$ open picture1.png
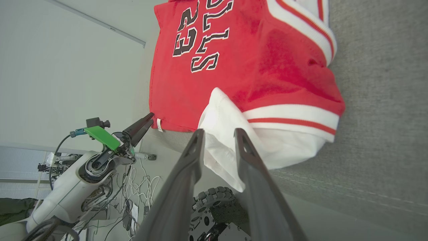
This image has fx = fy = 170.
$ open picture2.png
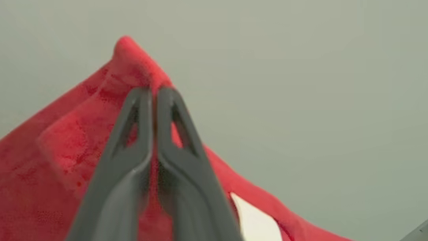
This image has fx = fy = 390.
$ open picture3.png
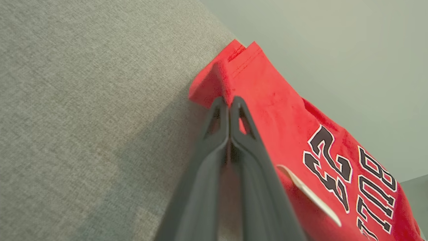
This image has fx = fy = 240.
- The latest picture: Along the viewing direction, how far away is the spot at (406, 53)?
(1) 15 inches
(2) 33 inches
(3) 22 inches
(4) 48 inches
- (3)
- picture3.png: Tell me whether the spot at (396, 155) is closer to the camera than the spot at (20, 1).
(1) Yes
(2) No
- (2)
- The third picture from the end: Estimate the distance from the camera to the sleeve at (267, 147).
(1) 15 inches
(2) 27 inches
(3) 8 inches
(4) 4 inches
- (4)
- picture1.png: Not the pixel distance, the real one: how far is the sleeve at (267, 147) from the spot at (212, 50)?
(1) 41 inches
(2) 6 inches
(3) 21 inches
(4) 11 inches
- (2)
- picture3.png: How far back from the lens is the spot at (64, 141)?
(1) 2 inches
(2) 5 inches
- (2)
